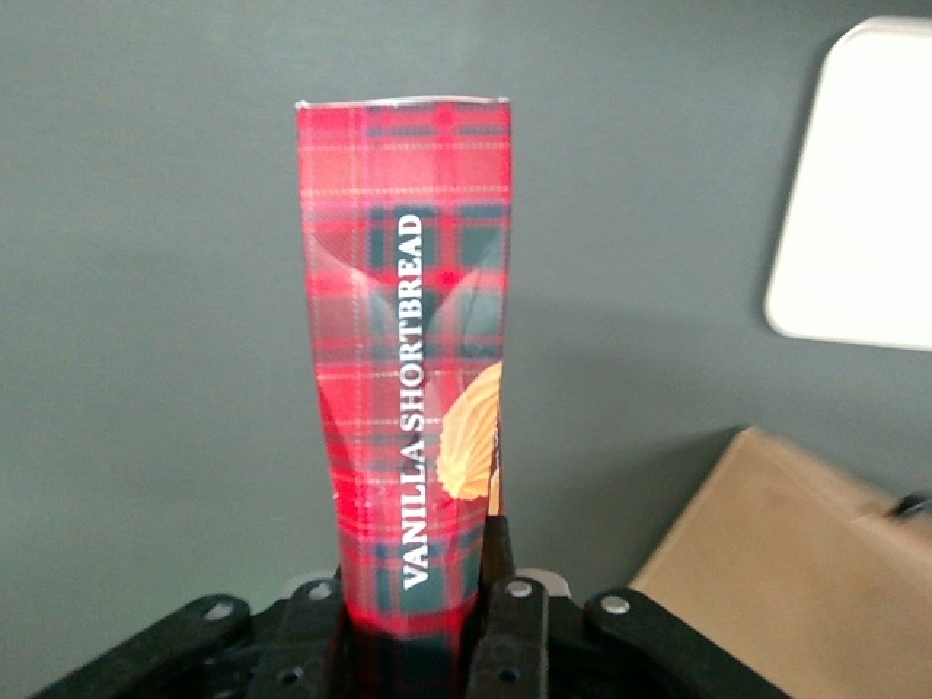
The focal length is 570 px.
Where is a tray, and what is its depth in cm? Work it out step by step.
Pixel: (861, 190)
Opposite edges: (847, 31), (847, 342)
Apparent size = 342 - 31 = 311 px
True size ~ 27.4 cm
Depth = focal length * true size / apparent size = 570 * 27.4 / 311 = 50.2 cm
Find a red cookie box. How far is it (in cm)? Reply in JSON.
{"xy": [411, 364], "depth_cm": 9.5}
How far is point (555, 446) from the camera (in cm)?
58.8
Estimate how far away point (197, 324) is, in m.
0.56
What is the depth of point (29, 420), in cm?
59.2
